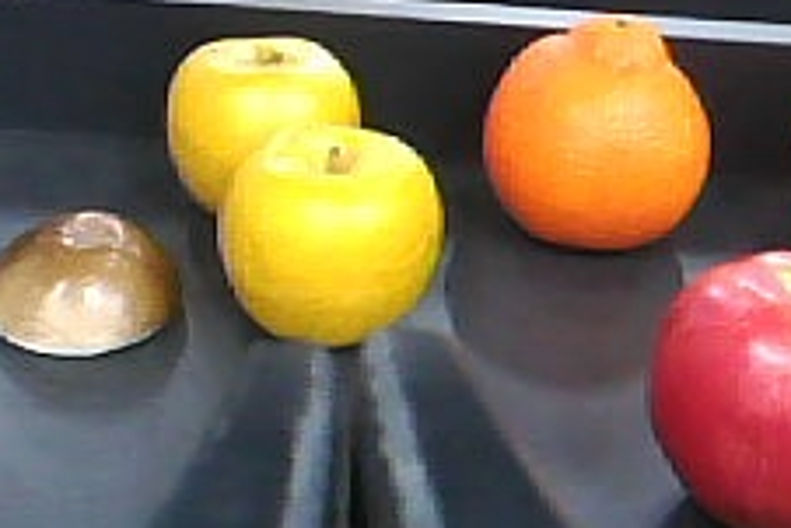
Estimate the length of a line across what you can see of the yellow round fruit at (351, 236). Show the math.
True size ≈ 8.3 cm
Endpoints: (218, 236), (442, 236)
Size in pixels = 442 - 218 = 224 px
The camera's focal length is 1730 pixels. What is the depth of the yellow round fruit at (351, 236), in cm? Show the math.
Depth = focal length × true size / size in pixels = 1730 × 8.3 / 224 = 64.1 cm
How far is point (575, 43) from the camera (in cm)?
73.3
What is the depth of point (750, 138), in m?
0.814
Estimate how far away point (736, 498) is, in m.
0.545
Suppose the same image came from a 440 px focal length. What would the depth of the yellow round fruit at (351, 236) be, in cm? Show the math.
Depth = focal length × true size / size in pixels = 440 × 8.3 / 224 = 16.3 cm
